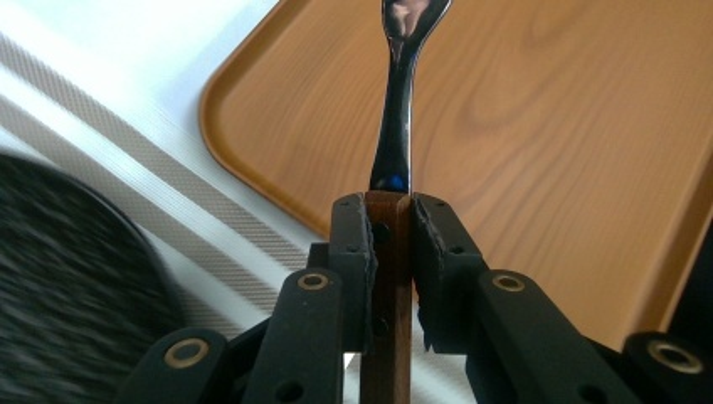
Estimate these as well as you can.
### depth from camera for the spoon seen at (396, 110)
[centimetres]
It's 10.7 cm away.

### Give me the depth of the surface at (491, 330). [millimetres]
It's about 62 mm away.

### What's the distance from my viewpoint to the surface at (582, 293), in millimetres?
Maybe 203 mm.

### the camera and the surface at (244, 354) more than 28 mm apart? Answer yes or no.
Yes.

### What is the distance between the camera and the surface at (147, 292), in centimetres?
Roughly 15.2 cm from the viewpoint.

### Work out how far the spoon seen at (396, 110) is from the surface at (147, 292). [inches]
Looks like 5.0 in.

